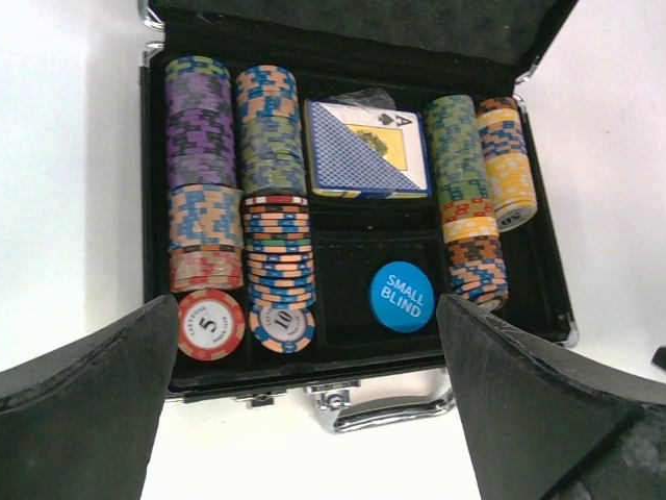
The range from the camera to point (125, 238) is 10 inches.
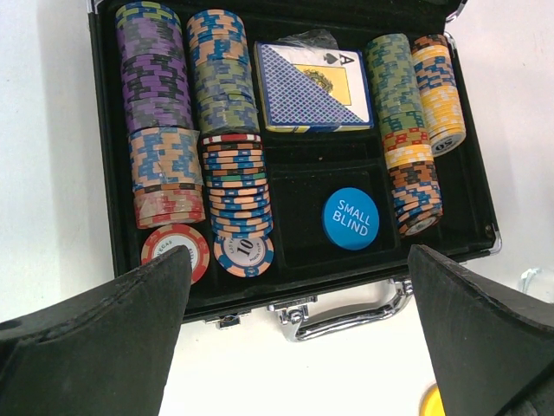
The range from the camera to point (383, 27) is 12 inches.
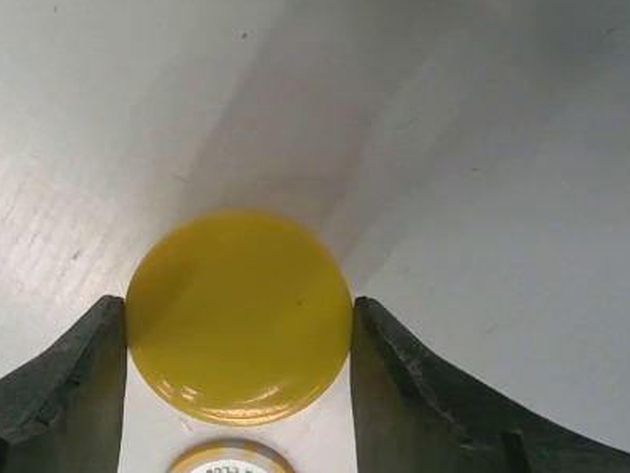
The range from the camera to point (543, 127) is 7 inches.
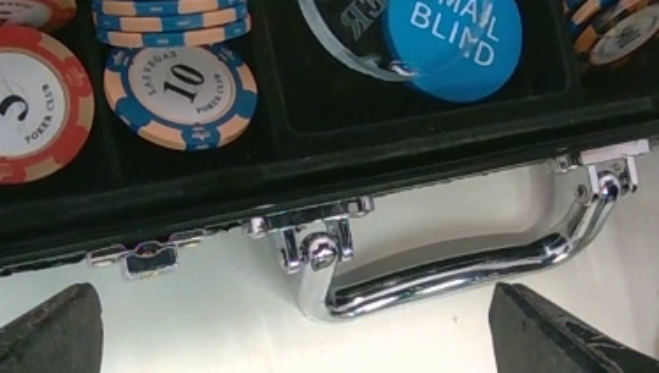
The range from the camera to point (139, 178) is 7 inches.
